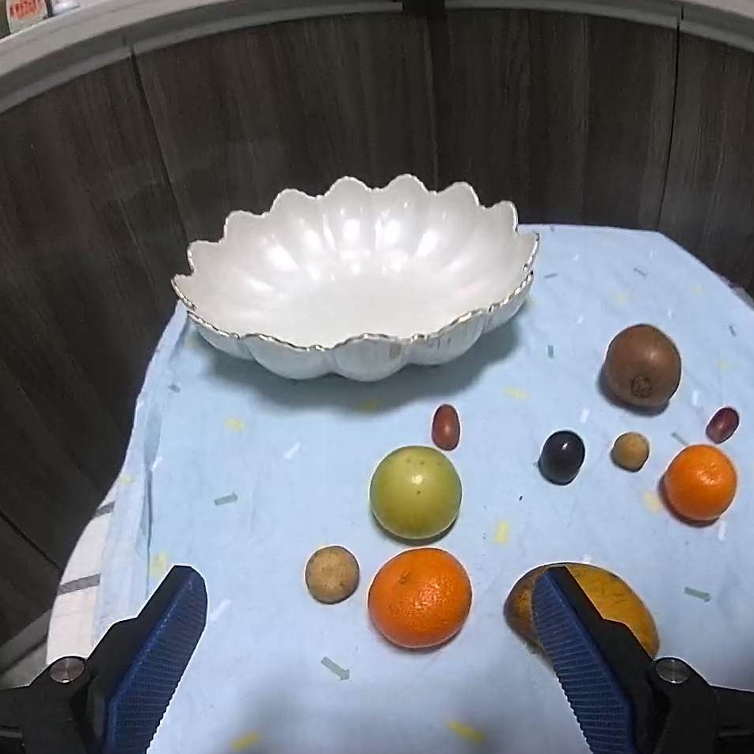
* **the large orange at (419, 595) width (real):** 0.045 m
* **the large orange at (419, 595) depth estimate:** 0.198 m
* **the green fruit at (414, 491)/the white scalloped bowl at (362, 283) closer to camera:** the green fruit
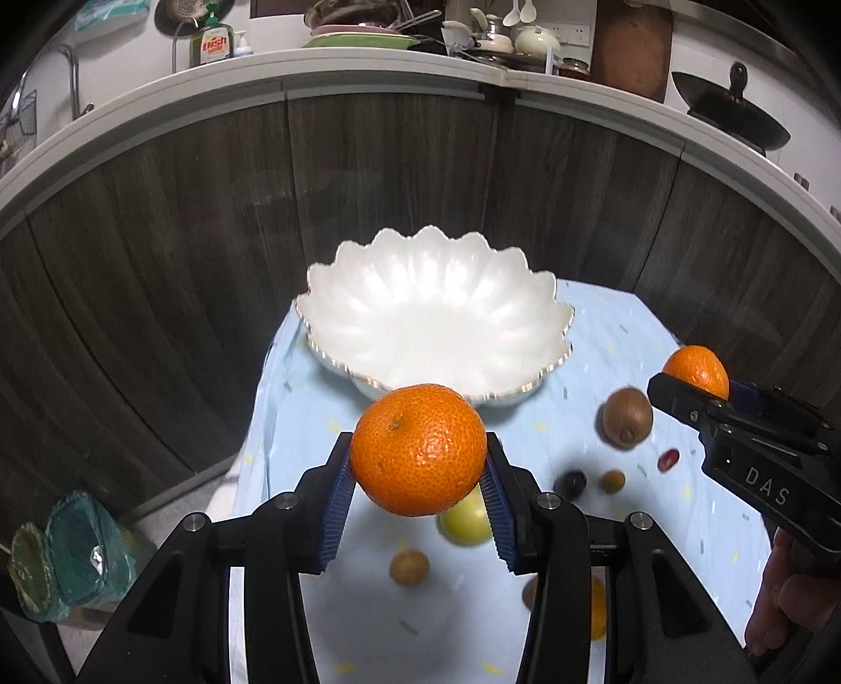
* **the big orange at (419, 445) width (real):** 0.042 m
* **the white scalloped bowl at (460, 314) depth estimate:** 0.389 m
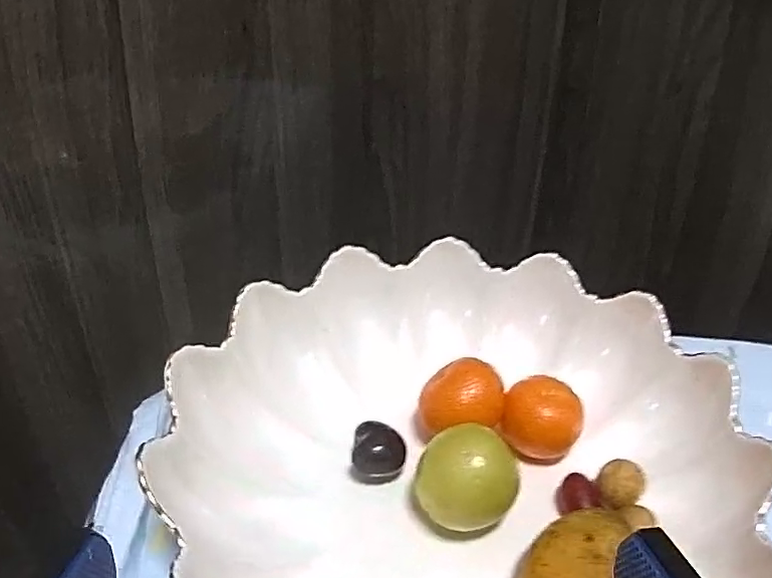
* **the round green fruit at (469, 480) width (real):** 0.047 m
* **the small dark purple fruit at (379, 448) depth estimate:** 0.292 m
